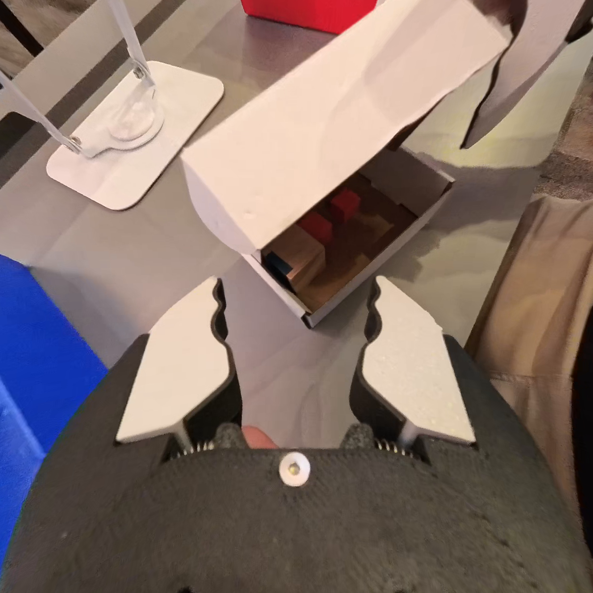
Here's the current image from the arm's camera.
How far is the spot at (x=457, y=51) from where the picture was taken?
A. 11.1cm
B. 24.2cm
A
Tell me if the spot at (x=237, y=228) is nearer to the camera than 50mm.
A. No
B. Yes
A
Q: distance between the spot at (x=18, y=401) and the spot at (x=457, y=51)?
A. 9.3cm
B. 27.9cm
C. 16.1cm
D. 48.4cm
B
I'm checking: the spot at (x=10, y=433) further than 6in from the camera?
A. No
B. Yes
B
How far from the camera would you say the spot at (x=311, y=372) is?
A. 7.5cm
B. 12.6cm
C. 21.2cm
C
